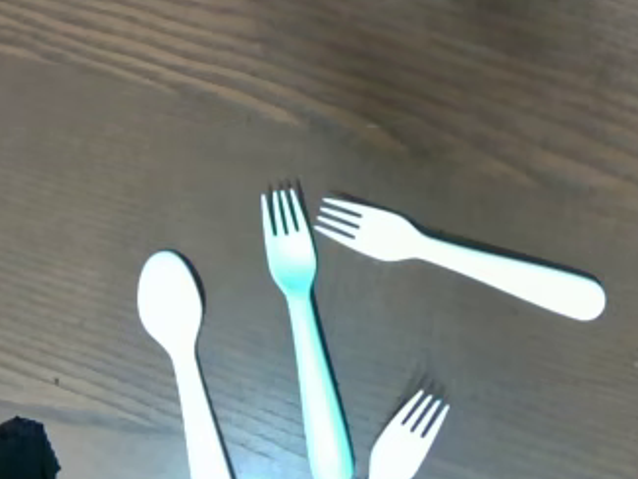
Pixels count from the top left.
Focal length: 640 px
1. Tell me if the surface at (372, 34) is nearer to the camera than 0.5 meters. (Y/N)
Y
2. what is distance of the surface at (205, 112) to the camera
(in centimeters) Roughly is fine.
36 centimeters or so.
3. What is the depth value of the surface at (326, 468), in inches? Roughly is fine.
Depth: 13 inches.
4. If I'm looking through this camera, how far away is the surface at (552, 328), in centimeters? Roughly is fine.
That's 34 centimeters.
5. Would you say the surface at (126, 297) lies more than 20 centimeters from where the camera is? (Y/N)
Y
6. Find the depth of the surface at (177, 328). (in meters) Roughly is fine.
The depth is 0.35 meters.
